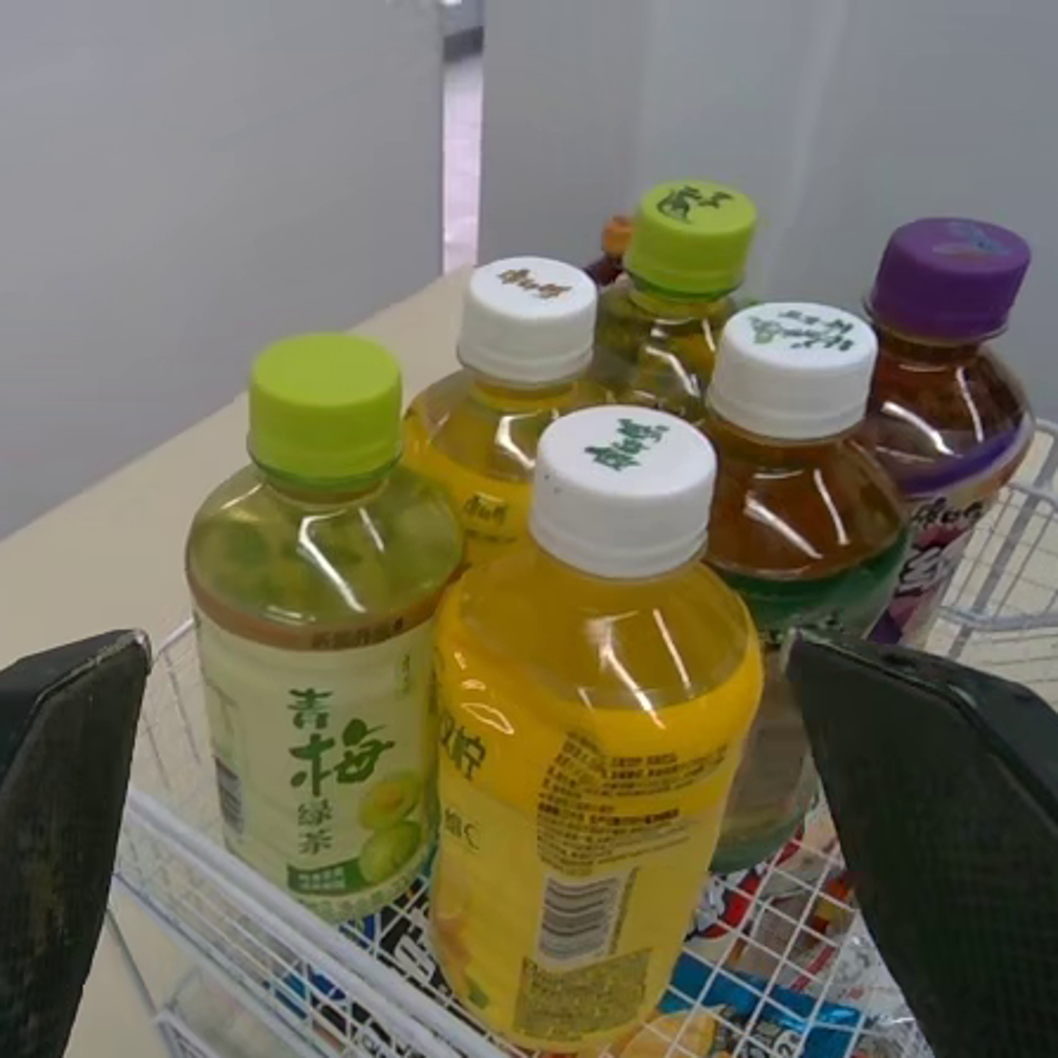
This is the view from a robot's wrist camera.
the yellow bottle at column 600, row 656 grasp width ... 0.06 m
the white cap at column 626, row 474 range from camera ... 0.16 m
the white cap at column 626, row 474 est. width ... 0.03 m
